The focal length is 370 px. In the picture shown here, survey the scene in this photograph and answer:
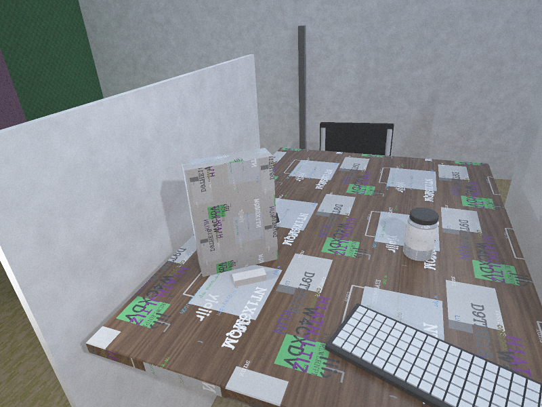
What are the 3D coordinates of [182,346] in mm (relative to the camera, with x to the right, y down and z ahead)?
(-165, 268, 685)

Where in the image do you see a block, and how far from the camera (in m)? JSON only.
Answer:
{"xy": [249, 277], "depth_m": 0.829}

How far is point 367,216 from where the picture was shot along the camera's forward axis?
3.513ft

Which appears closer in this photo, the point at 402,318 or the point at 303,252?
the point at 402,318

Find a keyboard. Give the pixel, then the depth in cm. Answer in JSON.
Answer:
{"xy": [428, 364], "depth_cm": 61.0}

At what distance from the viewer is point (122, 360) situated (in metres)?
0.687

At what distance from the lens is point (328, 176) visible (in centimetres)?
133.5

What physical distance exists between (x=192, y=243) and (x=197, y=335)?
0.326m

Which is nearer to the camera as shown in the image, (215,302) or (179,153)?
(215,302)

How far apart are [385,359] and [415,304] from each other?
176 mm

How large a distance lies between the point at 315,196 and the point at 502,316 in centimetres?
62.6

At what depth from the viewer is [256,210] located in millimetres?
829

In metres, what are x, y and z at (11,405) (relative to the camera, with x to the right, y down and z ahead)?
(-1.124, 0.875, 1.584)

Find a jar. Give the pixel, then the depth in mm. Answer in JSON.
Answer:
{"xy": [421, 234], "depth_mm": 835}

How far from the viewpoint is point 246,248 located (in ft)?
2.840

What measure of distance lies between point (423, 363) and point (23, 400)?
1772 millimetres

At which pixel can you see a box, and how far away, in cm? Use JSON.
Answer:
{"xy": [232, 209], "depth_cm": 80.9}

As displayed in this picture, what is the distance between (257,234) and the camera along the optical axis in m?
0.858

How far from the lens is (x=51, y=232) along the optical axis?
72.5 cm

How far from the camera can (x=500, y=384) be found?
0.570 m

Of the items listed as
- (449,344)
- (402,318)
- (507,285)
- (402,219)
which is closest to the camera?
(449,344)
